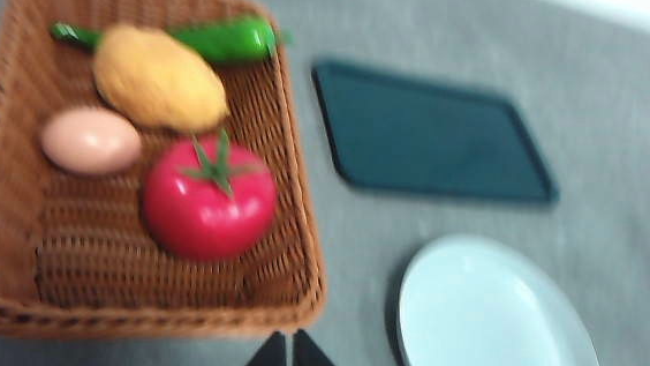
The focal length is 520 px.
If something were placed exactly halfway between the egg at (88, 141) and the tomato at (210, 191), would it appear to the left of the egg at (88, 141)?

no

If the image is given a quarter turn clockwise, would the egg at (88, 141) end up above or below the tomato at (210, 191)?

above

